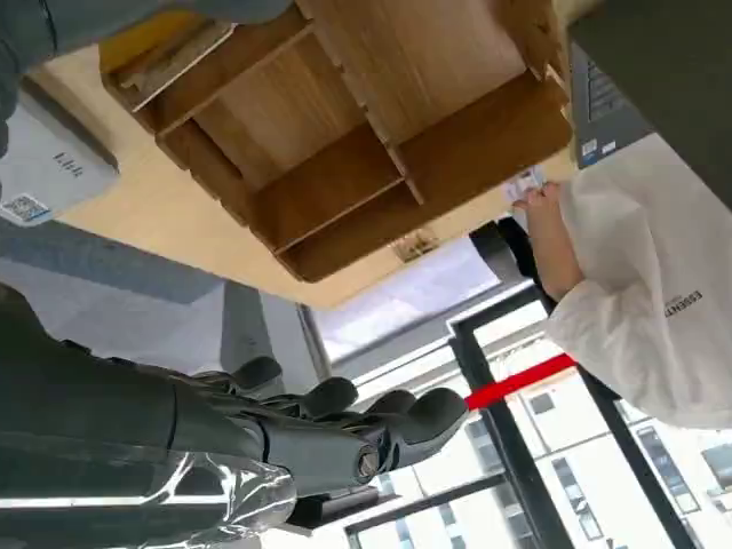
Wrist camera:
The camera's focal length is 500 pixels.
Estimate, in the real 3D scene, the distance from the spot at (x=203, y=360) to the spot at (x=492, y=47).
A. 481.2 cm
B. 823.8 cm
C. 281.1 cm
C

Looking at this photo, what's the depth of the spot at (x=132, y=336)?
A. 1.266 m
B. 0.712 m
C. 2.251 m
C

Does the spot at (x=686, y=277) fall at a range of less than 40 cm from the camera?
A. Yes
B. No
B

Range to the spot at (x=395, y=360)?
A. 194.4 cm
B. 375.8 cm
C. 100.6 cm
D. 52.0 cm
B

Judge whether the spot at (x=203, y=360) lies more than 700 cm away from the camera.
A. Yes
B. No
B

